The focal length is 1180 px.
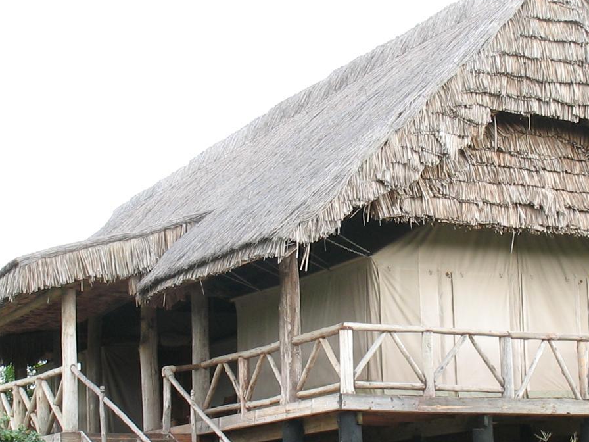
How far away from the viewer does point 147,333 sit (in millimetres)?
14810

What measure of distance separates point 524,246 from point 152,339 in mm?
4724

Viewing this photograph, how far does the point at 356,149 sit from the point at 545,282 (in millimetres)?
3339

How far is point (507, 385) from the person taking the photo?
1196 cm

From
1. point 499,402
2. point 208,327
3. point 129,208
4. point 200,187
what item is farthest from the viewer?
point 129,208

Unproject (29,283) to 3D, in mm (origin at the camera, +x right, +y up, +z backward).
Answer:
(-2877, -682, -12920)

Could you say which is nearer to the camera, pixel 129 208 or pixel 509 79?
pixel 509 79

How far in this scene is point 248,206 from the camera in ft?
43.4

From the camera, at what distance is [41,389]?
46.0ft

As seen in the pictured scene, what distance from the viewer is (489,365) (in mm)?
12058

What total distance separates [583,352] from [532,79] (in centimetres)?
305

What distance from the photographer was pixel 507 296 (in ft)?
44.1

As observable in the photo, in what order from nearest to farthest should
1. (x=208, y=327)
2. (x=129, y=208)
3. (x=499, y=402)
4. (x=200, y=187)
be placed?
(x=499, y=402), (x=208, y=327), (x=200, y=187), (x=129, y=208)

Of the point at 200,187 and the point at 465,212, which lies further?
the point at 200,187

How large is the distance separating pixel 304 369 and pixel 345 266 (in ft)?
6.03

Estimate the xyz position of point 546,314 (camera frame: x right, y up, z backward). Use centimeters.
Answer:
(292, -108, -1365)

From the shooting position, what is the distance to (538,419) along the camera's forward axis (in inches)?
509

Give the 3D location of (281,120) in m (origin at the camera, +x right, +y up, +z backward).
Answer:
(-0.21, 1.60, -18.87)

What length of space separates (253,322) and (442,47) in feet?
13.4

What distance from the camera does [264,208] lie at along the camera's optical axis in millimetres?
12392

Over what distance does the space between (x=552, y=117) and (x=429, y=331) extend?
127 inches

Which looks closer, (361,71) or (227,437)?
(227,437)

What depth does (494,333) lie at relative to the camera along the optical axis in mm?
11900
